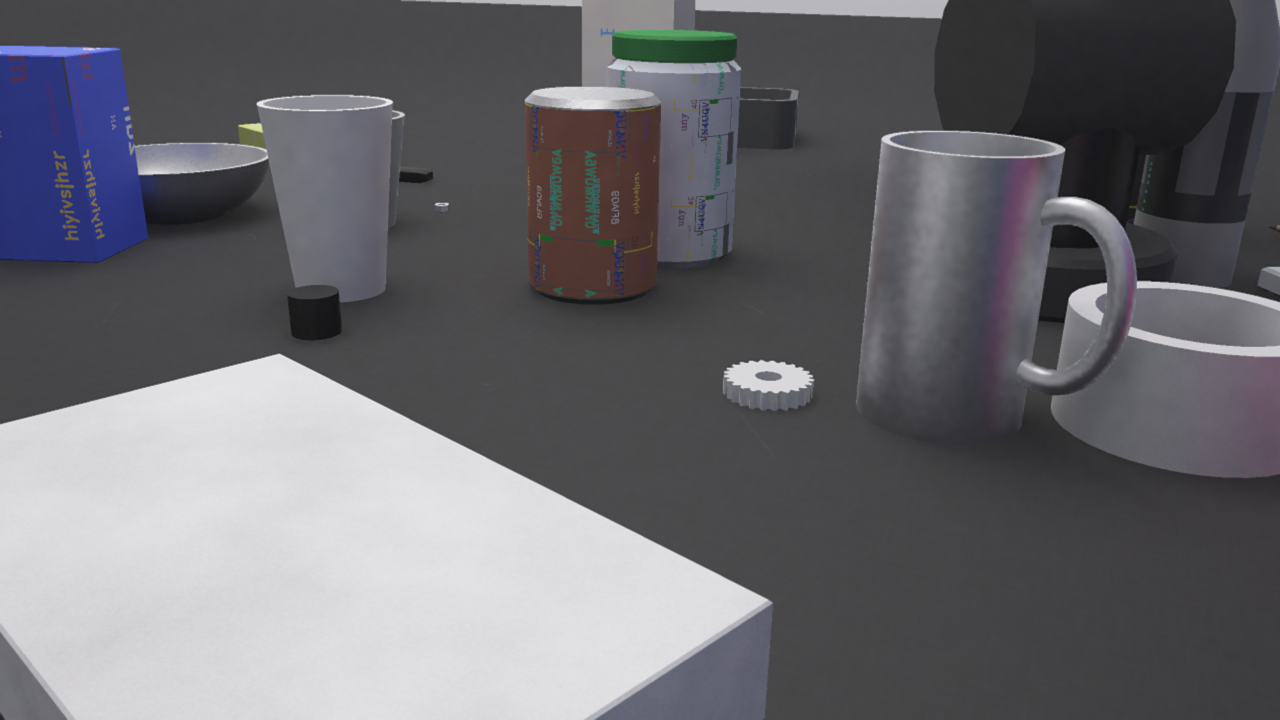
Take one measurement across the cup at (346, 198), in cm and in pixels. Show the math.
Actual span ≈ 5.8 cm
Endpoints: (276, 195), (388, 200)
Span in the image = √((388 − 276)² + (200 − 195)²) = 112 px
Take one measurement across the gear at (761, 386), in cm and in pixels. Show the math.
Actual span ≈ 3.8 cm
Endpoints: (723, 386), (812, 386)
Span in the image = 812 − 723 = 89 px
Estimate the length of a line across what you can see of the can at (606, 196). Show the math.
Actual span ≈ 7.1 cm
Endpoints: (527, 196), (658, 196)
Span in the image = 658 − 527 = 131 px
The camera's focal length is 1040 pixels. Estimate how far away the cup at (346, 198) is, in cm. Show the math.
Distance = focal length × actual span / span in the image = 1040 × 5.8 / 112 = 53.9 cm
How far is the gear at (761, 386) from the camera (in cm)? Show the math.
Distance = focal length × actual span / span in the image = 1040 × 3.8 / 89 = 44.4 cm
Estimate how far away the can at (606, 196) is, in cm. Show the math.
Distance = focal length × actual span / span in the image = 1040 × 7.1 / 131 = 56.4 cm
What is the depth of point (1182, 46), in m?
0.530
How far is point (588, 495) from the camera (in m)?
0.366
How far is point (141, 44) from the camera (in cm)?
234.4
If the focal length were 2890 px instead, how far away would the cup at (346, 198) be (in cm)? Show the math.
Distance = focal length × actual span / span in the image = 2890 × 5.8 / 112 = 149.7 cm
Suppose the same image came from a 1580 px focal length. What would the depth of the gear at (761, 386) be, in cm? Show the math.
Distance = focal length × actual span / span in the image = 1580 × 3.8 / 89 = 67.5 cm
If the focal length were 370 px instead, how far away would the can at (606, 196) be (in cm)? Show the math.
Distance = focal length × actual span / span in the image = 370 × 7.1 / 131 = 20.1 cm
